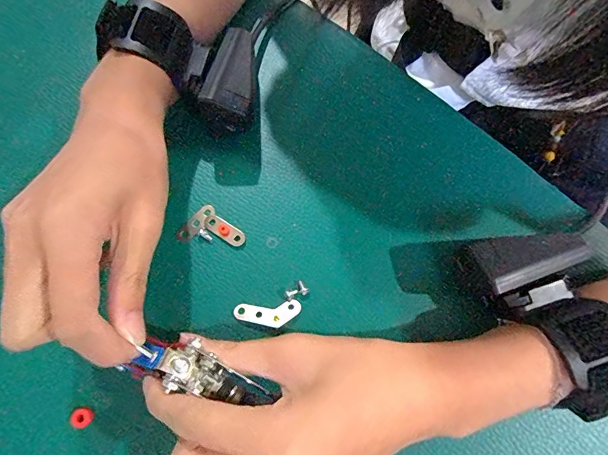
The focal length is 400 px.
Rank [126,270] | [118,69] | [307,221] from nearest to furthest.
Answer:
[126,270] → [118,69] → [307,221]

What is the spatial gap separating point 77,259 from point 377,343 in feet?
0.452

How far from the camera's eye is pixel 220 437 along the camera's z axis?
6.02 inches

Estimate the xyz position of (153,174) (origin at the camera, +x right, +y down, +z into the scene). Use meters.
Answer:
(-0.076, -0.027, 0.203)

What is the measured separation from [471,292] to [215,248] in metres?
0.159

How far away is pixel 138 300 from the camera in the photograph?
188mm

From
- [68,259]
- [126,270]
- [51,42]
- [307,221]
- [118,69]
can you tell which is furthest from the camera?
[51,42]

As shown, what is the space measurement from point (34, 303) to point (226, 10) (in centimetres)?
22.5

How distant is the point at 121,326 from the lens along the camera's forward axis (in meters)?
0.179

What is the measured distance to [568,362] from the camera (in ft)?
0.600

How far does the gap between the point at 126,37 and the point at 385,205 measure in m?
0.186

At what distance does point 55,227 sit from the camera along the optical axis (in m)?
0.164

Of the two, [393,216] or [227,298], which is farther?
[393,216]

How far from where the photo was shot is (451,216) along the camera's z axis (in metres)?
0.269

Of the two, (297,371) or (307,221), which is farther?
(307,221)

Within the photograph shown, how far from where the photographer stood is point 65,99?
0.943 m

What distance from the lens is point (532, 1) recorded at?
0.203 m

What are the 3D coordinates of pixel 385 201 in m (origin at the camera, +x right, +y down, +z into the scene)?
(0.057, -0.018, 0.280)

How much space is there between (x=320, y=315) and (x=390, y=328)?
0.042m

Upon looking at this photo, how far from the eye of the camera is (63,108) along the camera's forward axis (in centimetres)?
96.3

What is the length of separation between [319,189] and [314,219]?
0.024 m

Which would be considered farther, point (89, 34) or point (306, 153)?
point (89, 34)

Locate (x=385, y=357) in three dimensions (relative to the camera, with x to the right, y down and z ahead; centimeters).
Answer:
(3.7, 6.0, 18.4)
